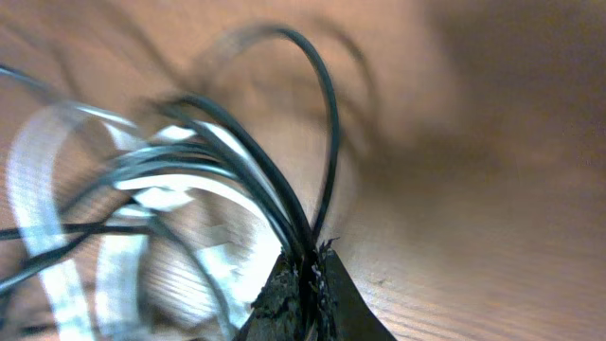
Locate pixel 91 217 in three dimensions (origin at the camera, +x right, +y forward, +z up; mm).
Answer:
(-132, 193, -31)

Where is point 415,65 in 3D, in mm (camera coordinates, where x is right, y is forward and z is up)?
(64, 171, 58)

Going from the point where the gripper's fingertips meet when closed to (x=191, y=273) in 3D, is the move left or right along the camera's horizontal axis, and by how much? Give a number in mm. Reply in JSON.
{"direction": "left", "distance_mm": 63}

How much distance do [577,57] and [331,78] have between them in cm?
12.7

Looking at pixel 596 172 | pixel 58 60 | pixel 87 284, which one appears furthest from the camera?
pixel 58 60

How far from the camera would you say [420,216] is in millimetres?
164

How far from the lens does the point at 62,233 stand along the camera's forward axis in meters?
0.195

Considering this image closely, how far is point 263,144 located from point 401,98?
82 mm

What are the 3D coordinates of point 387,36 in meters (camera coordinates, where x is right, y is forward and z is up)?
(0.050, 0.175, 0.076)

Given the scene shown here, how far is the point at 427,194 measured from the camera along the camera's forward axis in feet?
0.538

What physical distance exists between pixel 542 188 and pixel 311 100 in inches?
5.08

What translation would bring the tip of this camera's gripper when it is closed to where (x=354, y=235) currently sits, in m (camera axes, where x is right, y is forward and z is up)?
(0.030, 0.074, -0.002)

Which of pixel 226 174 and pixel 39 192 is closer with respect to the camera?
pixel 226 174

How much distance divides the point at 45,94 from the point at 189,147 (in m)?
0.120

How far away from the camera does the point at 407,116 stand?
0.169 m

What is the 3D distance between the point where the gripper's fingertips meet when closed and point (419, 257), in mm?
93

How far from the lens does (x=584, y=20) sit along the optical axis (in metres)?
0.159

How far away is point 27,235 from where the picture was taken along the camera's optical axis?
0.200m

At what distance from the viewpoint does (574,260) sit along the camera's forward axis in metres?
0.151

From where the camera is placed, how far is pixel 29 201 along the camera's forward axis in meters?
0.202

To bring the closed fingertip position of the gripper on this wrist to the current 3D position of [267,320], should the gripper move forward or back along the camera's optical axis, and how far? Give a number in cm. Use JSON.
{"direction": "back", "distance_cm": 3.5}

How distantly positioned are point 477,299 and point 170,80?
0.216 metres

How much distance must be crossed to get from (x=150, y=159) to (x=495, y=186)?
0.196m

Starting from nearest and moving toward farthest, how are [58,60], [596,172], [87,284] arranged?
[596,172]
[87,284]
[58,60]

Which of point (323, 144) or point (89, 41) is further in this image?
point (89, 41)

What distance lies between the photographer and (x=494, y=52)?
0.165 meters

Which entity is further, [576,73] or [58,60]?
[58,60]
